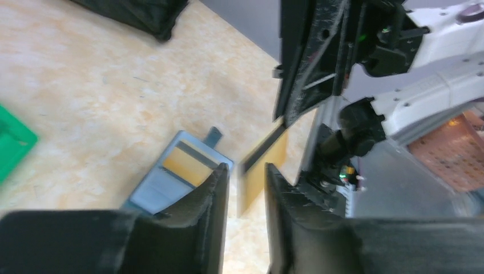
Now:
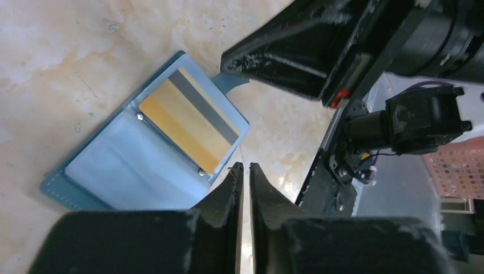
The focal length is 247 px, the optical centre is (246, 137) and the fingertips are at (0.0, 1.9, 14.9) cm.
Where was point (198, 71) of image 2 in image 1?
[193, 139]
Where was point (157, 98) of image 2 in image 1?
[172, 158]
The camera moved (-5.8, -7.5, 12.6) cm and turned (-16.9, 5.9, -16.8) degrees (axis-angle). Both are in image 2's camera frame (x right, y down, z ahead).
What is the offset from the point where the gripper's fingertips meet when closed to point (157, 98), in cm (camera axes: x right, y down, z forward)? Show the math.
In image 1: (172, 158)
Lens distortion: small
With the camera's turn undone = (172, 158) rotated by (16.9, -5.9, 16.8) degrees = (148, 57)
Shift in y = 57 - 98 = -41 px
Pixels from centre = 57 - 137 = -80 px
Depth = (focal length · move down - pixels from centre · move ahead) / shift = (247 · (-7.5) - (-80) · 12.6) / (-41) = (-1852.5 - (-1008)) / (-41) = -844.5 / (-41) = 20.6 cm
Right of the camera = (x - centre x) · depth / focal length = (157 - 246) · 20.6 / 247 = -7.4 cm
Down from the camera = (y - centre y) · depth / focal length = (98 - 137) · 20.6 / 247 = -3.3 cm
Offset = (right, down, depth) - fingertips = (-7.4, -3.3, 20.6) - (0.0, 1.9, 14.9) = (-7.4, -5.2, 5.7) cm
Between the fingers? no
